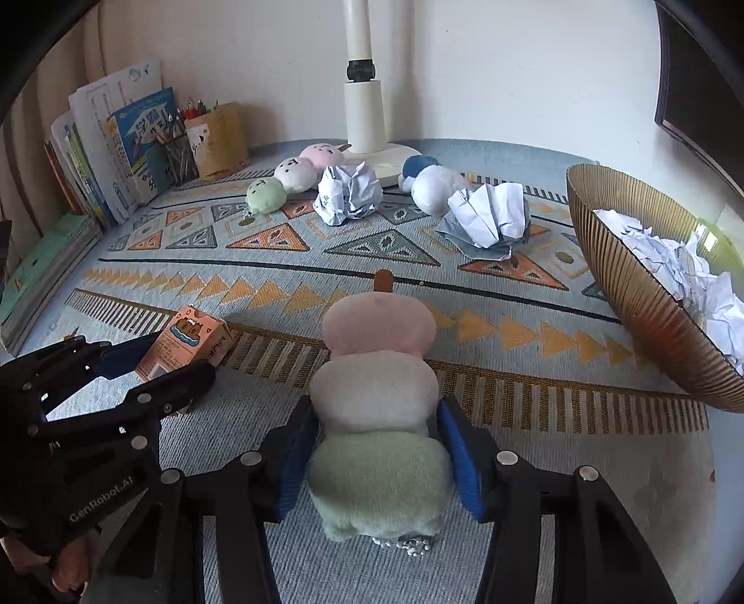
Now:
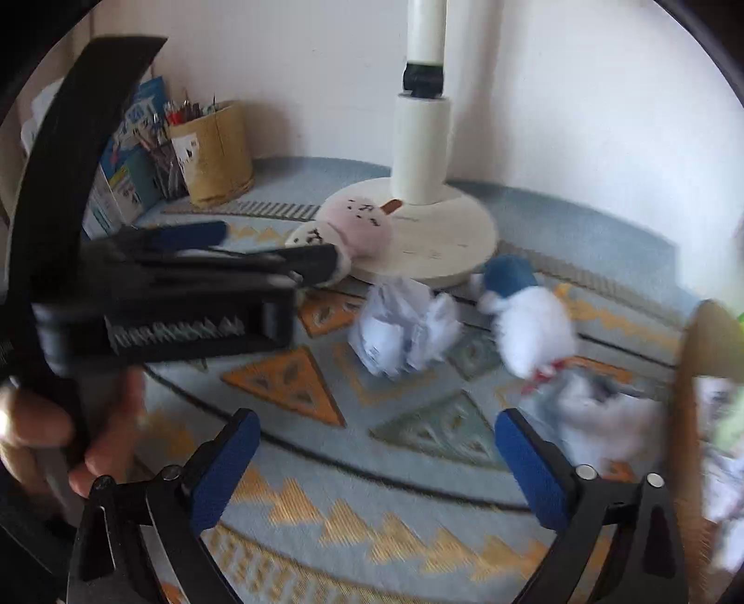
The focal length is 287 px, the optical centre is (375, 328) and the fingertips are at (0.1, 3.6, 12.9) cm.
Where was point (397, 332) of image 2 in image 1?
[339, 185]
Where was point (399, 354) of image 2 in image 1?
[342, 201]
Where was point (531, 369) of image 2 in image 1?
[434, 202]
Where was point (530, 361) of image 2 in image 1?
[433, 197]
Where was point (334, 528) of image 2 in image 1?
[295, 301]
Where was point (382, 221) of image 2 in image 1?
[337, 152]
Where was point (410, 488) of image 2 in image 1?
[353, 274]
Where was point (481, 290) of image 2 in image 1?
[403, 179]
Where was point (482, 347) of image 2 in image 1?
[408, 211]
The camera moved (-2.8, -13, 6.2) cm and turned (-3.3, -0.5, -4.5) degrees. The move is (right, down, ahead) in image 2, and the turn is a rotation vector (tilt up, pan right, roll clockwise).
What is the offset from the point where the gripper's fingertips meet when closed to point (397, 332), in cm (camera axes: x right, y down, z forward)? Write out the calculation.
In image 1: (339, 185)
Lens distortion: too large to triangulate
Depth by eye ≈ 13.6 cm
Right of the camera = (x - centre x) · depth / focal length = (397 - 375) · 13.6 / 287 = 1.0 cm
Down from the camera = (y - centre y) · depth / focal length = (332 - 328) · 13.6 / 287 = 0.2 cm
From the fingertips = (right, down, depth) - fingertips = (1.0, 0.2, 13.6) - (0.1, 3.6, 12.9) = (0.9, -3.4, 0.7) cm
Between the fingers? no
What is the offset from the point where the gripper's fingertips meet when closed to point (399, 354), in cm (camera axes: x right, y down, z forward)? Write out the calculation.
In image 1: (342, 201)
Lens distortion: too large to triangulate
Depth by eye ≈ 14.0 cm
Right of the camera = (x - centre x) · depth / focal length = (399 - 375) · 14.0 / 287 = 1.2 cm
Down from the camera = (y - centre y) · depth / focal length = (354 - 328) · 14.0 / 287 = 1.3 cm
From the fingertips = (right, down, depth) - fingertips = (1.2, 1.3, 14.0) - (0.1, 3.6, 12.9) = (1.1, -2.3, 1.1) cm
Between the fingers? no
